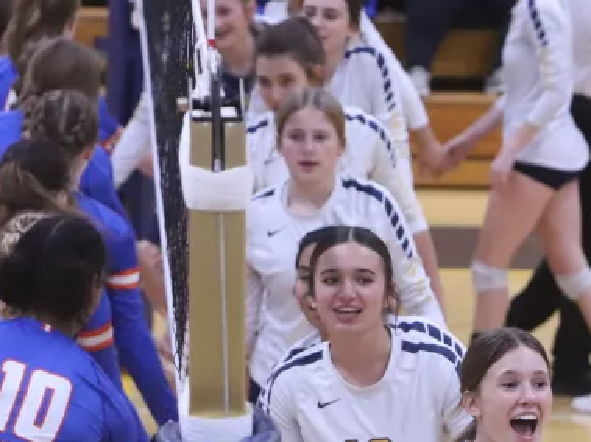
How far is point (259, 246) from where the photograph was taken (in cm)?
1002

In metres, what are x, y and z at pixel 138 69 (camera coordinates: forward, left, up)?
(14.98, 0.55, 0.53)

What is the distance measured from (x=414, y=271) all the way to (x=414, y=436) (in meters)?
1.63

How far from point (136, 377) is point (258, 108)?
7.94ft

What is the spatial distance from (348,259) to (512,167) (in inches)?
260

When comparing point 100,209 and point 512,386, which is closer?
point 512,386

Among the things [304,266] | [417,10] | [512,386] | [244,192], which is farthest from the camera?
[417,10]

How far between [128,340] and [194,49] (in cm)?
268

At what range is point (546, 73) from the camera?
1433 cm

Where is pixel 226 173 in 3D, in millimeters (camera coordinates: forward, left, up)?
(5413, 86, 60)

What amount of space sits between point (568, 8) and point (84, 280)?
26.5 feet

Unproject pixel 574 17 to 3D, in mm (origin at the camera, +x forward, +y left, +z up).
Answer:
(15295, -991, 722)

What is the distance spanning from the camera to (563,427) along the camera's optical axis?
588 inches

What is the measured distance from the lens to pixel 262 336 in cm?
1005

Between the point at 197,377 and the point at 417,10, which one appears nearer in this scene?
the point at 197,377

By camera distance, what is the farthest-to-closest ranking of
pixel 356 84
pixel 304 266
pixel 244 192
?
pixel 356 84 → pixel 304 266 → pixel 244 192

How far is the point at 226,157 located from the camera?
5.45 meters

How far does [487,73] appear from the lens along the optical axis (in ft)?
78.3

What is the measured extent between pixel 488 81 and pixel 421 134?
9.45 metres

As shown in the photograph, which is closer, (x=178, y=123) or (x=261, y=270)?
(x=178, y=123)

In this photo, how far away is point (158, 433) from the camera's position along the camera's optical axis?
5.65 meters

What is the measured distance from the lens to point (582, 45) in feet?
50.1

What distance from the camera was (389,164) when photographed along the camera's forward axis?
11374 millimetres
